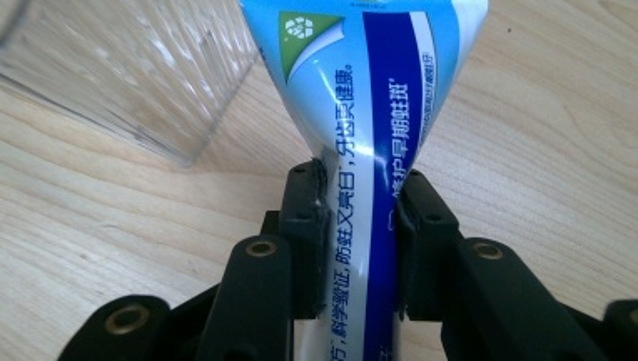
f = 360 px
[request] Order the spot at pixel (37, 358) and the spot at pixel (259, 253) by distance to the camera: which is closest?
[reply] spot at pixel (259, 253)
[request] Looking at this photo, is the spot at pixel (526, 233) farther from the camera than the spot at pixel (20, 67)?
[reply] yes
[request] Which one's nearer, the spot at pixel (67, 55) or the spot at pixel (475, 72)?
[reply] spot at pixel (67, 55)
[request] What depth would a depth sensor at the camera report for the spot at pixel (55, 152) (cm)?
[reply] 16.0
[request] how far the spot at pixel (259, 253) from the spot at pixel (37, 358)
Report lengths in cm.
[reply] 13.7
